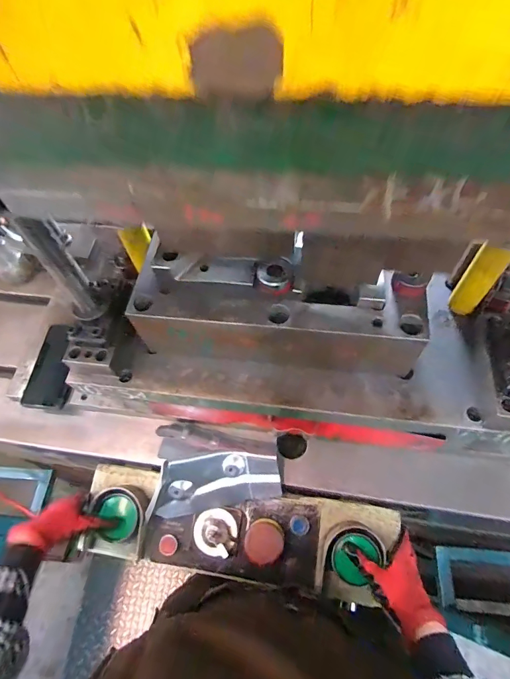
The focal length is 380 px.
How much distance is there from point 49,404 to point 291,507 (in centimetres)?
44.6

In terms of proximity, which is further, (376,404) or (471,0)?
(376,404)

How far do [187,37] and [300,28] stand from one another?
43mm

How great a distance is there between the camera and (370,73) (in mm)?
146

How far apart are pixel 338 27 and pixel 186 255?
1.193ft

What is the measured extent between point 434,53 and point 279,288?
334 millimetres

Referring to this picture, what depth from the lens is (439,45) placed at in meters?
0.134

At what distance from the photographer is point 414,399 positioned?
1.673 feet

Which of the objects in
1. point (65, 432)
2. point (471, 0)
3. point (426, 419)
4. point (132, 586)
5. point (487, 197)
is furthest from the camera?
point (132, 586)

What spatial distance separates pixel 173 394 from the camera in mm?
547

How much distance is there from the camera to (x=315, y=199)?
24.2 centimetres

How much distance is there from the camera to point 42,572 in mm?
1424

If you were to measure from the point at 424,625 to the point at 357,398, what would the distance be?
272 millimetres

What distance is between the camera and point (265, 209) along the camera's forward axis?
0.832 feet

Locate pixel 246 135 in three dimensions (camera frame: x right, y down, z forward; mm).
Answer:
(-5, -105, 197)

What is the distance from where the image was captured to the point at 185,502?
1.968ft

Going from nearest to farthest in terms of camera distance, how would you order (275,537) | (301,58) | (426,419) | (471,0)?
1. (471,0)
2. (301,58)
3. (426,419)
4. (275,537)

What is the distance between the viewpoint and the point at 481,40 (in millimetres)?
131

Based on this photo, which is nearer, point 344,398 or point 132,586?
point 344,398

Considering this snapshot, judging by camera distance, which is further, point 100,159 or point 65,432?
point 65,432

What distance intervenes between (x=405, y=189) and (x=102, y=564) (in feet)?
4.707

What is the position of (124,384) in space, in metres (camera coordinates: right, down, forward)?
(-0.192, 0.066, 0.561)

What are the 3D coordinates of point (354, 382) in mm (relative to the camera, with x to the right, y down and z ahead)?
(141, 60, 541)
